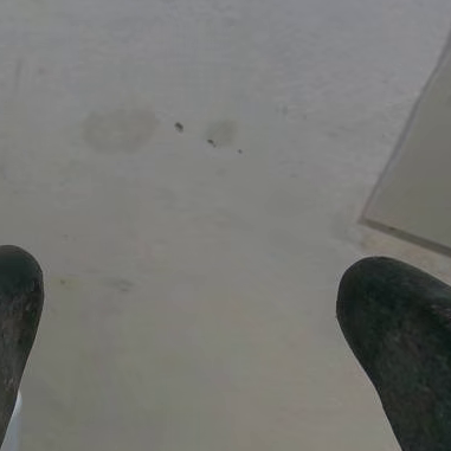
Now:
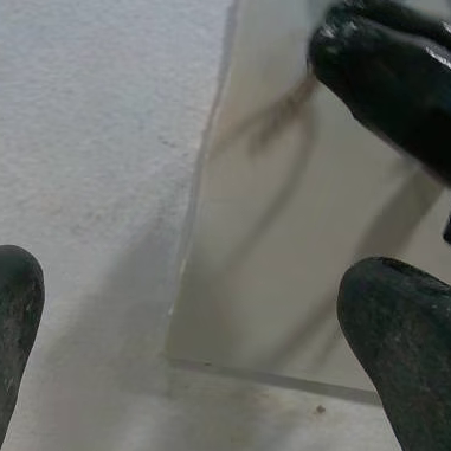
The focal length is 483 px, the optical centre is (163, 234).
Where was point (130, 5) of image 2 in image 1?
[378, 22]
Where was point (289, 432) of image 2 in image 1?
hidden
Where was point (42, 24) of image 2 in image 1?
[329, 26]
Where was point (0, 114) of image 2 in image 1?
[294, 69]
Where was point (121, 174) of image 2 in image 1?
[350, 109]
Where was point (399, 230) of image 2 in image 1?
out of view
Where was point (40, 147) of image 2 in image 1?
[310, 88]
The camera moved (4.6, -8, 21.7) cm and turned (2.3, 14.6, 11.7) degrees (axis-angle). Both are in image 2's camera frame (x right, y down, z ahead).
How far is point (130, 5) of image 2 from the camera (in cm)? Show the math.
In image 1: (378, 22)
Lens distortion: small
With the camera's turn undone = (378, 22) rotated by (-2.3, -14.6, -11.7) degrees = (201, 33)
Disparity in x = 201 - 130 = 71 px
Pixels from centre = 201 - 163 = 38 px
Depth = (focal length * move right - pixels from centre * move ahead) / disparity = (483 * 4.6 - 38 * 21.7) / 71 = (2221.8 - 824.6) / 71 = 1397.2 / 71 = 19.7 cm
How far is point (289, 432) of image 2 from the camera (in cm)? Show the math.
In image 1: hidden, so can't triangulate
Depth ~ 25.3 cm
